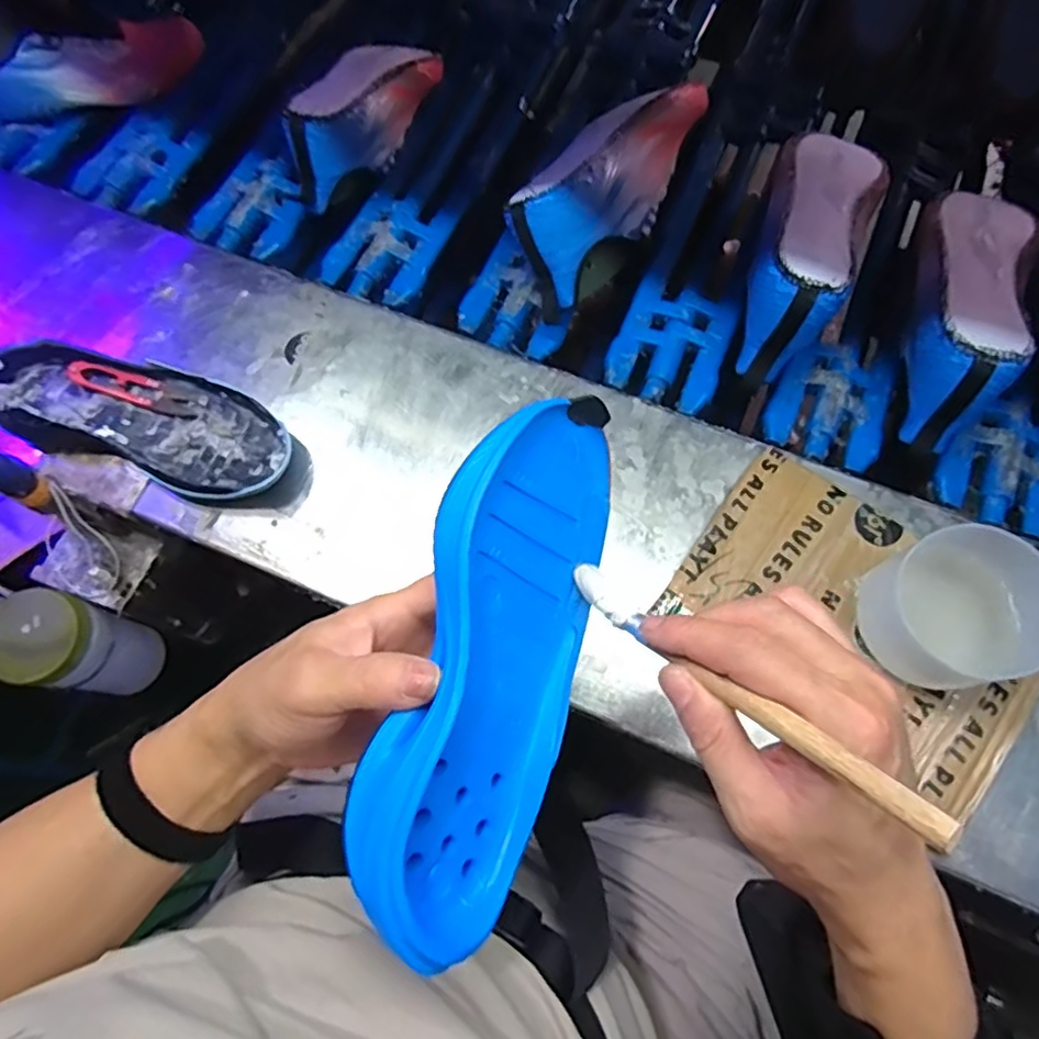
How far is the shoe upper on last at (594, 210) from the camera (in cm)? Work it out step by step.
Edges: (706, 86), (529, 263)
True span ≈ 21.8 cm
Span in pixels = sqrt((706 - 529)^2 + (263 - 86)^2) = 250 px
Focal length ≈ 660 px
Distance = focal length * true span / span in pixels = 660 * 21.8 / 250 = 57.6 cm
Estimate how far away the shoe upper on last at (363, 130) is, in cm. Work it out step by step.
Edges: (299, 177), (441, 57)
True span ≈ 17.6 cm
Span in pixels = sqrt((441 - 299)^2 + (177 - 57)^2) = 186 px
Distance = focal length * true span / span in pixels = 660 * 17.6 / 186 = 62.5 cm
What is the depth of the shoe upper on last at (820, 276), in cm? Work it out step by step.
Edges: (841, 138), (755, 388)
True span ≈ 21.9 cm
Span in pixels = sqrt((841 - 755)^2 + (388 - 138)^2) = 264 px
Distance = focal length * true span / span in pixels = 660 * 21.9 / 264 = 54.7 cm
